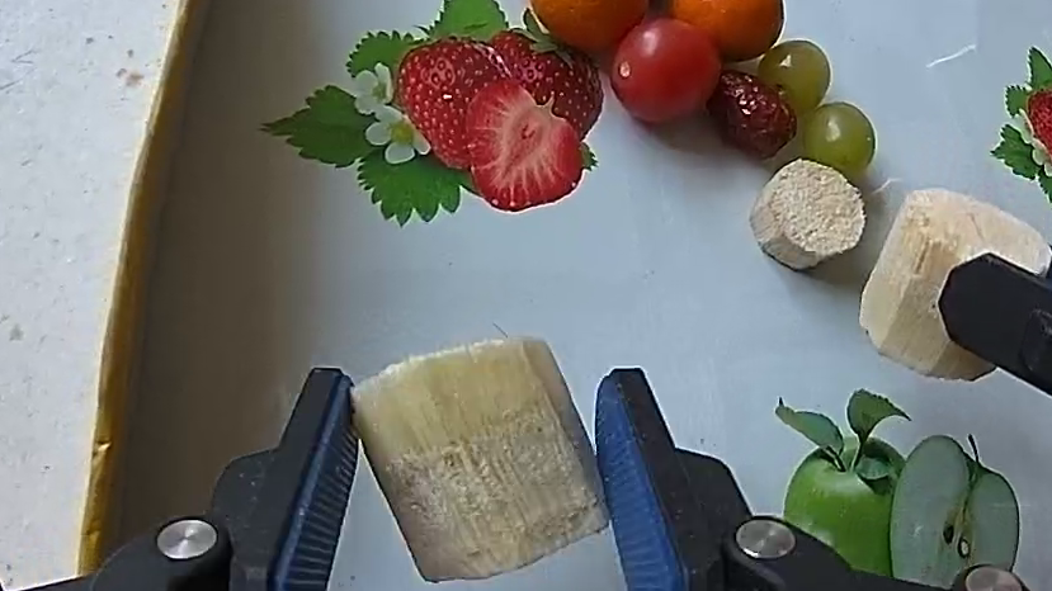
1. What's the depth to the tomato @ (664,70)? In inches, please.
8.3 inches
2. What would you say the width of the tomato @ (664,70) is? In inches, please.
1.2 inches
